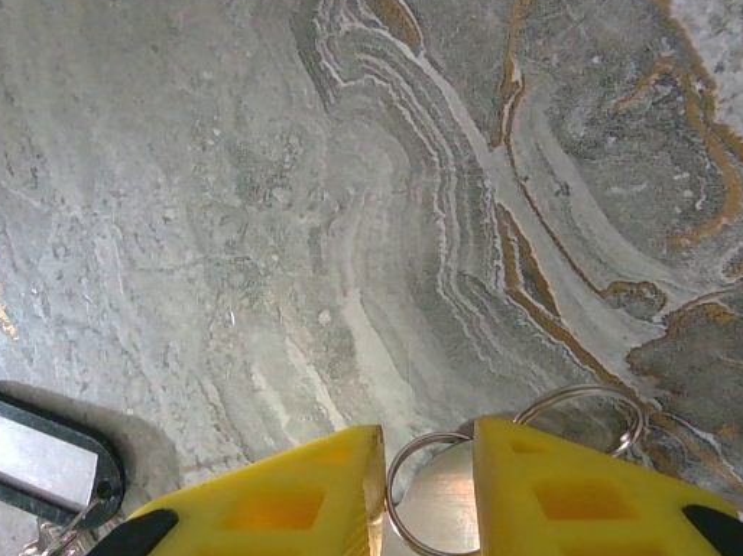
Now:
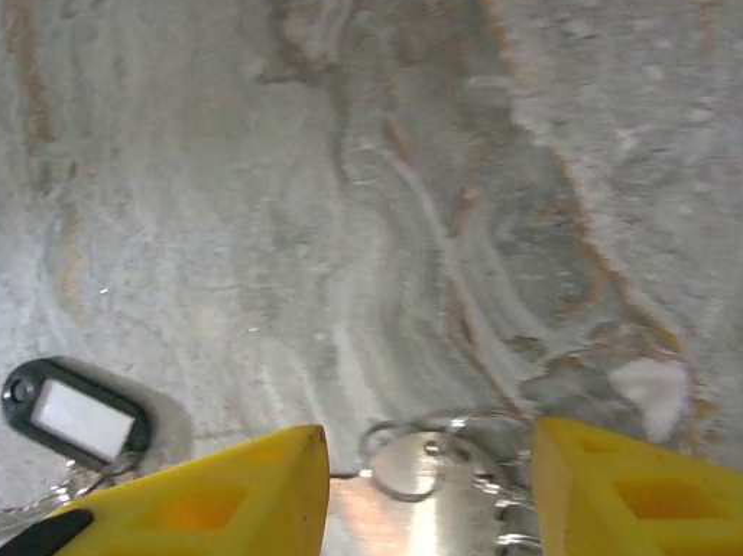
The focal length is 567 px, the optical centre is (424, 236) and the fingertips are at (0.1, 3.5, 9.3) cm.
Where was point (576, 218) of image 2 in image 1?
[691, 85]
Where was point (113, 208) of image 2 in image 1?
[23, 177]
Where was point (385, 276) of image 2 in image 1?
[405, 218]
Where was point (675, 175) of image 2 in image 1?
out of view
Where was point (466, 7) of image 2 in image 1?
out of view
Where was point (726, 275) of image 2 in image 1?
out of view
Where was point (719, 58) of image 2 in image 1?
out of view
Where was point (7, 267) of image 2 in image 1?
out of view
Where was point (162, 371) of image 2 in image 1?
[127, 388]
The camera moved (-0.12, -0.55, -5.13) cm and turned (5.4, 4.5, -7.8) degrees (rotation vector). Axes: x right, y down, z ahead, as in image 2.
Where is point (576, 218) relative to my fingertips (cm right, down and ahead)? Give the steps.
Match in image 1: (691, 85)
Lens distortion: small
With the camera's turn undone = (691, 85) rotated by (-5.4, -4.5, 7.8) degrees = (648, 177)
Parallax in x = 648 - 576 = 72 px
Pixels from centre = 648 - 424 = 224 px
Depth = (focal length * move right - pixels from centre * move ahead) / parallax = (567 * (-0.12) - 224 * (-5.13)) / 72 = (-68.04 - (-1149.12)) / 72 = 1081.08 / 72 = 15.0 cm
Right of the camera = (x - centre x) * depth / focal length = (576 - 424) * 15.0 / 567 = 4.0 cm
Down from the camera = (y - centre y) * depth / focal length = (218 - 236) * 15.0 / 567 = -0.5 cm
From the fingertips = (right, down, depth) - fingertips = (4.0, -0.5, 15.0) - (0.1, 3.5, 9.3) = (3.9, -4.0, 5.7) cm
Is that point where the fingertips would close? no
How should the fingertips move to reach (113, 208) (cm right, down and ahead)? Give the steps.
Match in image 1: (23, 177)
Lens distortion: small
With the camera's turn undone = (23, 177) rotated by (-5.4, -4.5, 7.8) degrees = (-34, 169)
Parallax in x = -34 - 113 = -147 px
Pixels from centre = -34 - 424 = -458 px
Depth = (focal length * move right - pixels from centre * move ahead) / parallax = (567 * (-0.12) - (-458) * (-5.13)) / (-147) = (-68.04 - 2349.54) / (-147) = -2417.58 / (-147) = 16.4 cm
Right of the camera = (x - centre x) * depth / focal length = (113 - 424) * 16.4 / 567 = -9.0 cm
Down from the camera = (y - centre y) * depth / focal length = (208 - 236) * 16.4 / 567 = -0.8 cm
From the fingertips = (right, down, depth) - fingertips = (-9.0, -0.8, 16.4) - (0.1, 3.5, 9.3) = (-9.1, -4.3, 7.1) cm
Is that point where the fingertips would close? no
